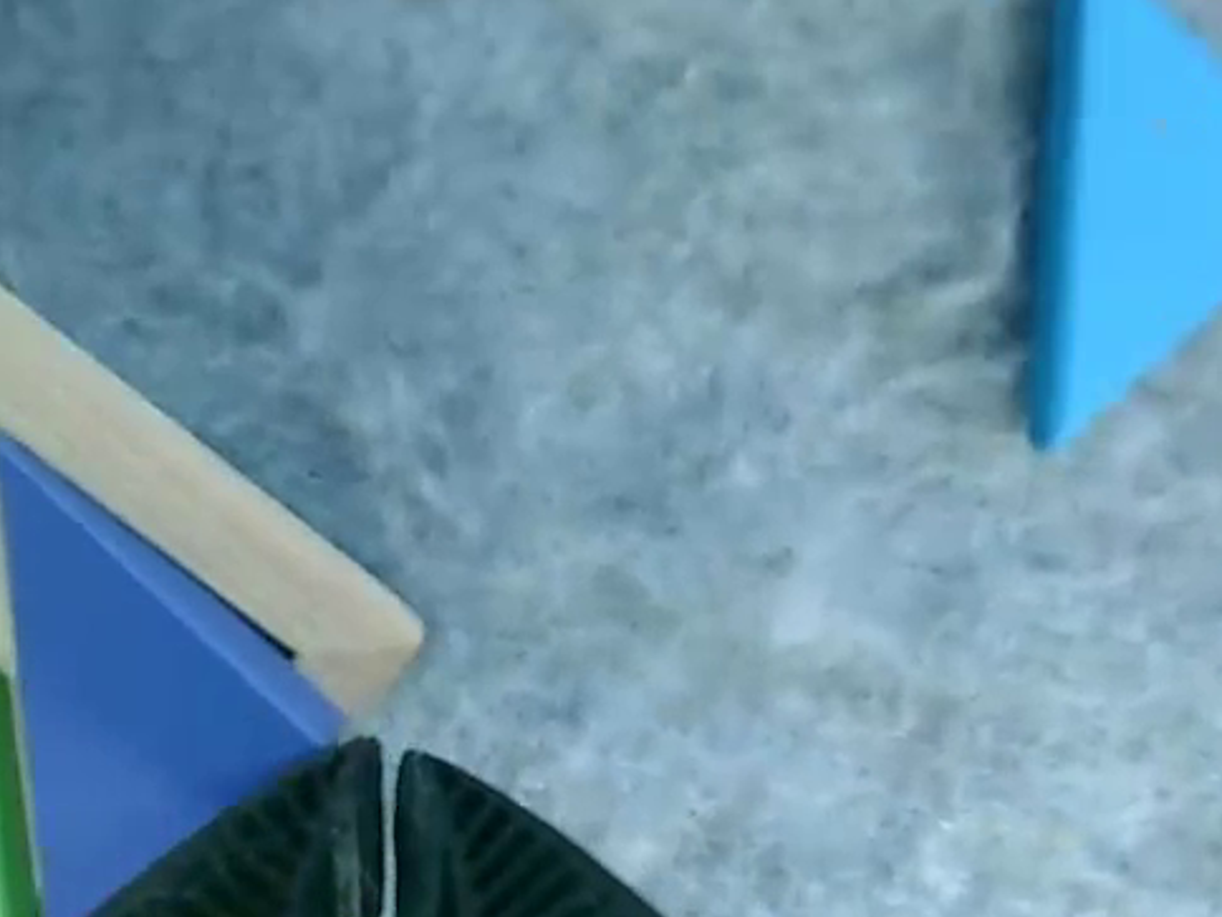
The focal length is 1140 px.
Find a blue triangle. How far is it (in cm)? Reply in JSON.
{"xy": [162, 708], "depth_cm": 12.5}
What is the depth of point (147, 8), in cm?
11.6
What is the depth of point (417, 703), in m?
0.14
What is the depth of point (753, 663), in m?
0.13
